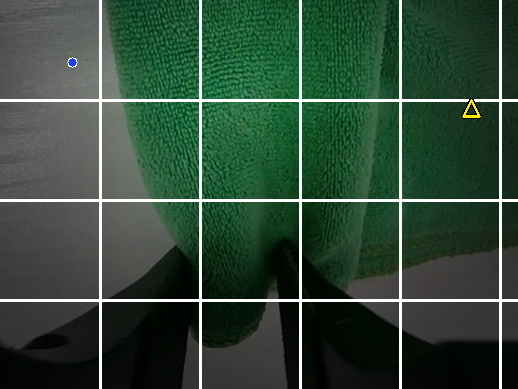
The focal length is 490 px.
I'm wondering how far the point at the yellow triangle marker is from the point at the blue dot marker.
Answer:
approximately 0.111 metres
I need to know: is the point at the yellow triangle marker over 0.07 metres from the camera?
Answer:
yes
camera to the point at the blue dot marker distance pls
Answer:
approximately 0.122 metres
